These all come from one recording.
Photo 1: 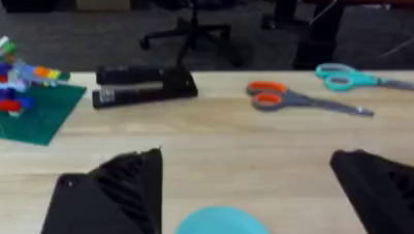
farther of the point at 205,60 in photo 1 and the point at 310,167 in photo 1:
point at 205,60 in photo 1
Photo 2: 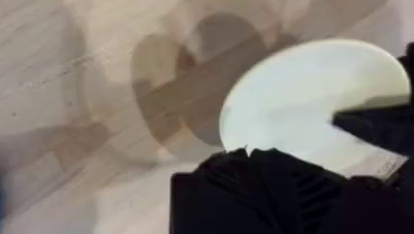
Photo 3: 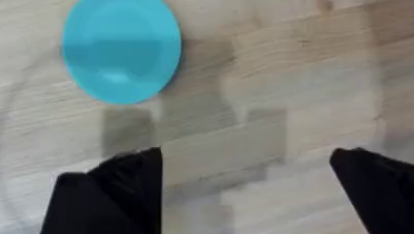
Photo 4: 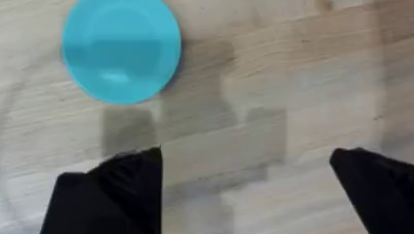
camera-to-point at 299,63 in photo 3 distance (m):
0.41
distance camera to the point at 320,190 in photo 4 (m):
0.43
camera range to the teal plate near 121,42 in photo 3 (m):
0.37
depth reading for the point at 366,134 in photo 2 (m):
0.25
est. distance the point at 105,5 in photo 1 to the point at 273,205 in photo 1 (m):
3.01
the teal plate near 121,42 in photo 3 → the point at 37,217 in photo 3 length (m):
0.20
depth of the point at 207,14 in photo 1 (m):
3.19
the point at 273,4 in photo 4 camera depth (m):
0.40
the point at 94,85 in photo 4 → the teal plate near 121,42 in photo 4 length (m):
0.05
